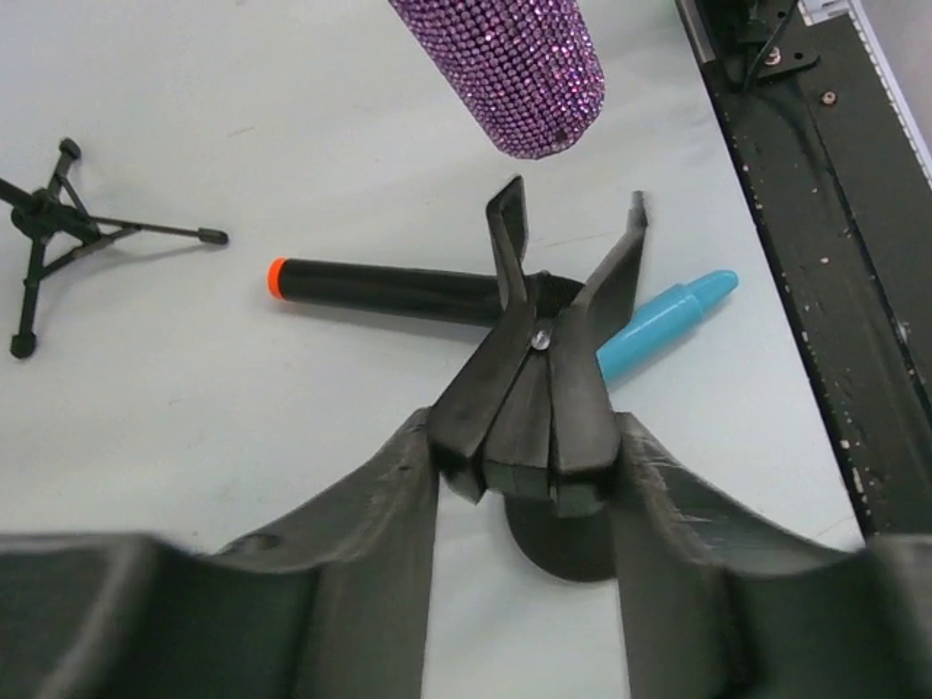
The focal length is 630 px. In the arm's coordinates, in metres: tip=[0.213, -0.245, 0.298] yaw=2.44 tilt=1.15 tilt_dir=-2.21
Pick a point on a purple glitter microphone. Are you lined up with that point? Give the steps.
Purple glitter microphone: at (508, 47)
Where the gripper would land, going straight down: (530, 430)
Error right in the image ≈ 0.001 m
Error up in the image ≈ 0.082 m
Image right, in the arm's axes = (cos(yaw), sin(yaw)) = (cos(2.44), sin(2.44)) = (-0.764, 0.645)
Image up, in the arm's axes = (-sin(yaw), cos(yaw)) = (-0.645, -0.764)
Move = error right × image right + error up × image up = 0.001 × (-0.764, 0.645) + 0.082 × (-0.645, -0.764) = (-0.054, -0.062) m
New position = tip + move = (0.213, -0.245) + (-0.054, -0.062) = (0.159, -0.307) m
Length of the move = √((-0.054)² + (-0.062)²) = 0.082 m
Lined up (within 0.02 m)? 0.082 ≥ 0.02, so no
